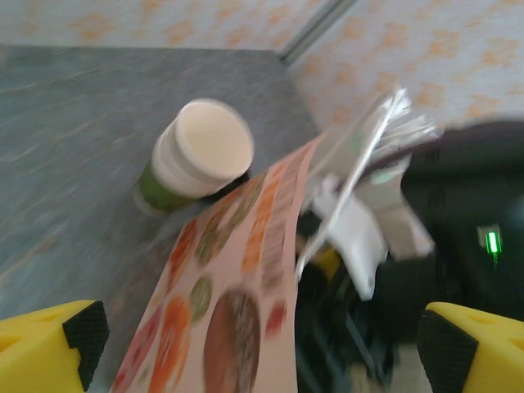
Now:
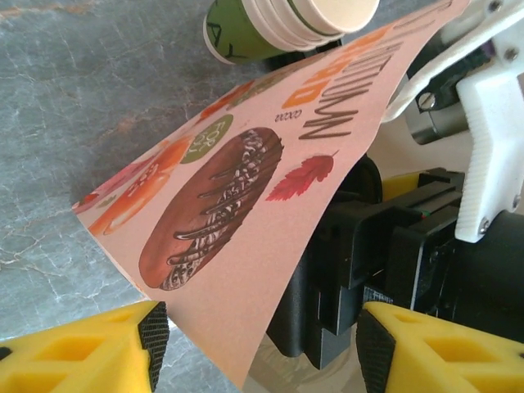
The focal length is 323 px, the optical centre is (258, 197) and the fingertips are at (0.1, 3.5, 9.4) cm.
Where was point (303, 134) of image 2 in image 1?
[264, 284]
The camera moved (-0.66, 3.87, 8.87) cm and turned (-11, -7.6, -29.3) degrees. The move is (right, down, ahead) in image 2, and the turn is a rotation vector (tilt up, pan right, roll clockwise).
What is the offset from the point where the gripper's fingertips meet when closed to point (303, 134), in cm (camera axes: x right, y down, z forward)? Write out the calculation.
Same point in image 1: (264, 284)
Lens distortion: small
Without the rotation = (264, 284) rotated by (11, 7.6, 29.3) degrees = (278, 225)
Disparity in y = 225 - 134 = 91 px
Pixels from centre = 225 - 197 = 28 px
Depth = (focal length × move down - pixels from centre × move ahead) / disparity = (323 × 3.87 - 28 × 8.87) / 91 = (1250.01 - 248.36) / 91 = 1001.65 / 91 = 11.0 cm
Right of the camera = (x - centre x) × depth / focal length = (303 - 258) × 11.0 / 323 = 1.5 cm
Down from the camera = (y - centre y) × depth / focal length = (134 - 197) × 11.0 / 323 = -2.1 cm
Offset = (right, down, depth) - fingertips = (1.5, -2.1, 11.0) - (0.1, 3.5, 9.4) = (1.4, -5.6, 1.6) cm
Between the fingers? no
